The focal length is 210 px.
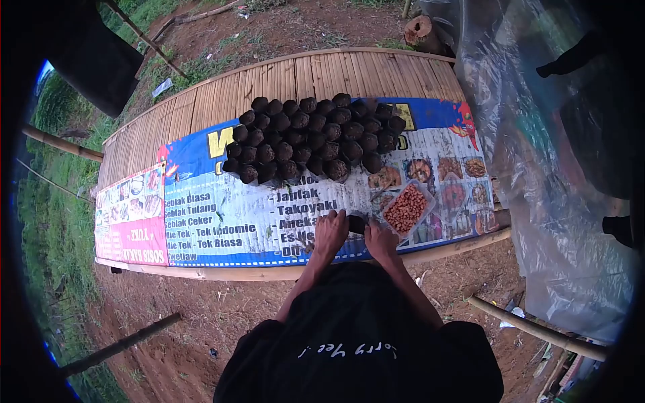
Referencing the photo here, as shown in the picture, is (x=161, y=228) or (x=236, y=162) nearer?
(x=236, y=162)

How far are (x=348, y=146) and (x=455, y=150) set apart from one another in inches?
16.79

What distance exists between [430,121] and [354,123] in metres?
0.320

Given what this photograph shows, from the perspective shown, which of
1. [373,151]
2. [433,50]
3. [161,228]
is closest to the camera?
[373,151]

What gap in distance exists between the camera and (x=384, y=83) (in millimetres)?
698

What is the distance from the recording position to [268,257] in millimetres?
648

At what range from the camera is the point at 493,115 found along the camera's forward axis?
71.2cm

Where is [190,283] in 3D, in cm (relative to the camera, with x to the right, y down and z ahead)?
(-126.0, 72.1, 144.2)

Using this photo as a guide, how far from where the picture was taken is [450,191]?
0.652 meters

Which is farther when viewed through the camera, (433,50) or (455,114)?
(433,50)

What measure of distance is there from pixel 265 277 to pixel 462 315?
178.2cm

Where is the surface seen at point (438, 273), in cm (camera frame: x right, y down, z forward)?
(83.8, 54.6, 137.6)

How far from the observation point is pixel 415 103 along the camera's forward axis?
690mm

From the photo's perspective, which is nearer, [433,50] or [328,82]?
[328,82]

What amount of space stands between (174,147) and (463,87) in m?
1.380

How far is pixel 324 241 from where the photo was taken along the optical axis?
51.1cm

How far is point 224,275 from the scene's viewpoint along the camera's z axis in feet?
2.142

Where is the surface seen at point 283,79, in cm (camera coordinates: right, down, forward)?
(-19.0, -50.1, 71.6)

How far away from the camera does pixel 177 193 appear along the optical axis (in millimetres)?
683

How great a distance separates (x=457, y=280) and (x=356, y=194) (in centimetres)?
133.9

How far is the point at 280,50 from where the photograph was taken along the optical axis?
5.937 ft

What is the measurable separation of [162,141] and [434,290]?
2011mm

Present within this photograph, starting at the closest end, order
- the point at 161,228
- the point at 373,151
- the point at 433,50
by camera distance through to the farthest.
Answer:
1. the point at 373,151
2. the point at 161,228
3. the point at 433,50
